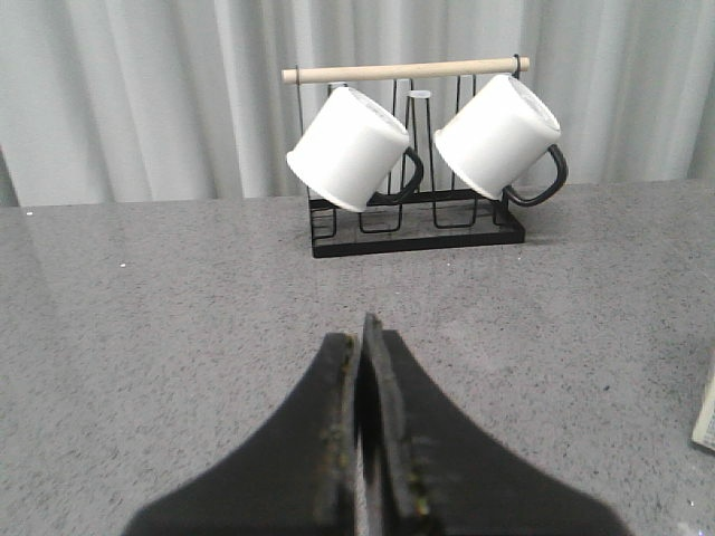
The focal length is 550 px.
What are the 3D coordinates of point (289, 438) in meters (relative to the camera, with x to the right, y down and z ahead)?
(-0.009, 0.027, 0.075)

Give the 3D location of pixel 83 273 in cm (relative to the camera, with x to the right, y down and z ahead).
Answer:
(-28.0, 3.0, 56.1)

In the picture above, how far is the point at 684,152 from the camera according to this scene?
745 mm

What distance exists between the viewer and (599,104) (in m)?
0.712

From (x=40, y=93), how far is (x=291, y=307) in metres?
0.436

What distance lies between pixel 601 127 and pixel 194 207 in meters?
0.540

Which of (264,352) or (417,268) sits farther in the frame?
(417,268)

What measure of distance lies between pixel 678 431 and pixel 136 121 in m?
0.642

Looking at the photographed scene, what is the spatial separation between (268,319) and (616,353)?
27.8cm

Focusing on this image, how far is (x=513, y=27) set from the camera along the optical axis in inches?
25.19

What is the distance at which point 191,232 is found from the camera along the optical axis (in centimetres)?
63.8

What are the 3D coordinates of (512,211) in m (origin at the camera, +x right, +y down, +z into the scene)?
(0.184, -0.038, 0.656)

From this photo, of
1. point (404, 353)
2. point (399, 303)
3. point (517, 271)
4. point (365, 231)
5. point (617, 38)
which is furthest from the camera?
point (617, 38)

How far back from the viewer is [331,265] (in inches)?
21.87

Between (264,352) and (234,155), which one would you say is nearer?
(264,352)

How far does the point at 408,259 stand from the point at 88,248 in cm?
35.2

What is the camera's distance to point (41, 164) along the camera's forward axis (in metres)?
0.706

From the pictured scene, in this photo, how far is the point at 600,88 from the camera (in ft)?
2.299

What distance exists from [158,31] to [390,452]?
2.199ft

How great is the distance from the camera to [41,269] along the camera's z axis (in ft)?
1.873

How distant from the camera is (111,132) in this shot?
27.66 inches

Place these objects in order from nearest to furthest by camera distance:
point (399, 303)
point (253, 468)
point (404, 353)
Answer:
1. point (253, 468)
2. point (404, 353)
3. point (399, 303)

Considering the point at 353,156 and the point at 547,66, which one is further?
the point at 547,66
